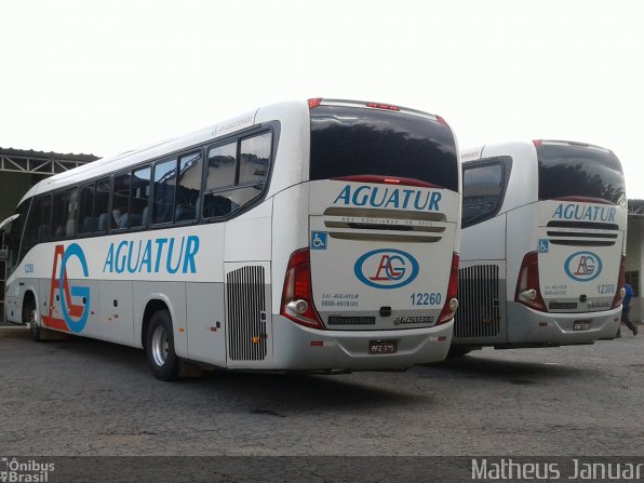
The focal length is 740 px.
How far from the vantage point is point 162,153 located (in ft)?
33.7

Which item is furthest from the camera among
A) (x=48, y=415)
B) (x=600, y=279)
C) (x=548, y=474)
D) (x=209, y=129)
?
(x=600, y=279)

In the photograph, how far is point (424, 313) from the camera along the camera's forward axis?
838 centimetres

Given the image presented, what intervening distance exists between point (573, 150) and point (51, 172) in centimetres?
1713

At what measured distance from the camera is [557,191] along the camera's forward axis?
10.8 meters

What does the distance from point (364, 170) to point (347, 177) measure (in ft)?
0.82

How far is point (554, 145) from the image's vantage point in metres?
11.0

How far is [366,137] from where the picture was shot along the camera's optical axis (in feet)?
26.8

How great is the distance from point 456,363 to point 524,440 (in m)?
6.20

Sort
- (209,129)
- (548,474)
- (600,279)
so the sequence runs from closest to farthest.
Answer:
1. (548,474)
2. (209,129)
3. (600,279)

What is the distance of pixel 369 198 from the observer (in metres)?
8.02

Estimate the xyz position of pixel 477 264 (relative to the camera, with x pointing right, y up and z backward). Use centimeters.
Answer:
(236, -34, -1122)

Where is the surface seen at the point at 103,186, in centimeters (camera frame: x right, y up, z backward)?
(-360, 91, -1213)

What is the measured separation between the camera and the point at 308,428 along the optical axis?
707 centimetres

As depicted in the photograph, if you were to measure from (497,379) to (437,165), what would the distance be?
148 inches

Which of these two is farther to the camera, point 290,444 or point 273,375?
point 273,375

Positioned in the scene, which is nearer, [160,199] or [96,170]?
[160,199]

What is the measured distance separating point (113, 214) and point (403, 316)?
550 centimetres

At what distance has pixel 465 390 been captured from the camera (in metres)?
9.61

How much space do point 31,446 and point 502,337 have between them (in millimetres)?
6894

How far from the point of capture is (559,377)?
36.0 ft

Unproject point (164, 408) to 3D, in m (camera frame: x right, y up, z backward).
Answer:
(-1.71, -1.82, -8.01)
